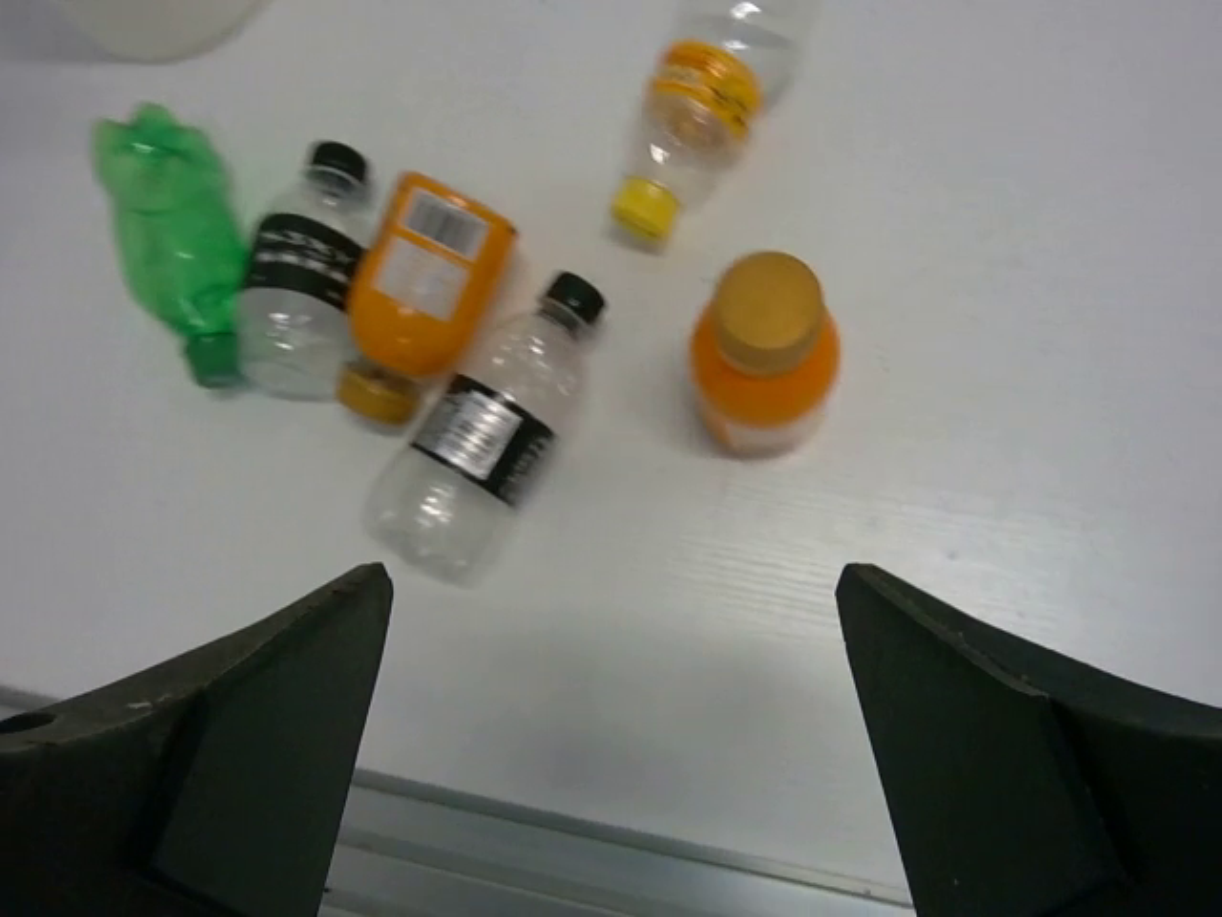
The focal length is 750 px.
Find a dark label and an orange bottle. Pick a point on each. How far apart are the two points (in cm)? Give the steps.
Dark label: at (478, 430), depth ≈ 33.4 cm
Orange bottle: at (422, 291), depth ≈ 34.8 cm
Offset across the image ≈ 7.1 cm
Depth offset = 34.8 - 33.4 = 1.4 cm
Straight-line distance = √(offset across the image² + depth offset²) = √(7.1² + 1.4²) = 7.2 cm
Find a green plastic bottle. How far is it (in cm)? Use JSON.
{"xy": [159, 167], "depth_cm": 40.8}
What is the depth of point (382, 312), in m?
0.350
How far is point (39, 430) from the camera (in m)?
0.435
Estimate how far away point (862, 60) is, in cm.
40.4
